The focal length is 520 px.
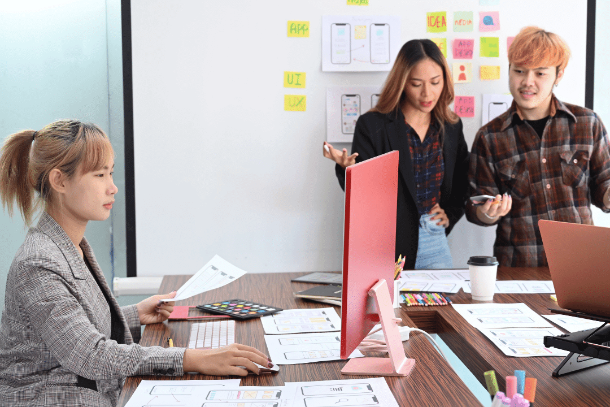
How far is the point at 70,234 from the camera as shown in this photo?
4.41 ft

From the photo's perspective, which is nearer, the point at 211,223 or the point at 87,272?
the point at 87,272

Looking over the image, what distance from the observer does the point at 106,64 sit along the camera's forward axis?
259 centimetres

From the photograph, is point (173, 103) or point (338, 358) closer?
point (338, 358)

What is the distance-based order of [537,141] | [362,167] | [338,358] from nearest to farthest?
1. [362,167]
2. [338,358]
3. [537,141]

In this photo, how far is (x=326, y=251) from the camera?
2.78 m

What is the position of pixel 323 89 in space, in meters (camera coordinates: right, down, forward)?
(0.10, -0.59, 2.69)

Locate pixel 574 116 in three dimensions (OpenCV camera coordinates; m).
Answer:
(1.18, -0.38, 2.28)

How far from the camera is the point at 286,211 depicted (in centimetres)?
274

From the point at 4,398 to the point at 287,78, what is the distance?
1937 mm

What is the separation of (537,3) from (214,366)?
2662 millimetres

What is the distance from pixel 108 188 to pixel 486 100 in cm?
215

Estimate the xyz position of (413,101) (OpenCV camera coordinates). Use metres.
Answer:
(0.50, -0.47, 2.38)

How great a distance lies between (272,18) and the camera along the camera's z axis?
2639 mm

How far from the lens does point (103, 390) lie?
1160 millimetres

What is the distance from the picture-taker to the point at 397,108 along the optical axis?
2.39 meters

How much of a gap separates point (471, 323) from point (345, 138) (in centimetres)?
152

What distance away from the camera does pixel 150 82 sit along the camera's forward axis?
2.59 meters

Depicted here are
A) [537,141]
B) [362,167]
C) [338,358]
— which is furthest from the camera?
[537,141]

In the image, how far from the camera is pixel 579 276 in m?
1.07

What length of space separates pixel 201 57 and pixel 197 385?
195 cm

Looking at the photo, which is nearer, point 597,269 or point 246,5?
point 597,269

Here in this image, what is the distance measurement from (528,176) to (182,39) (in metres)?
1.78
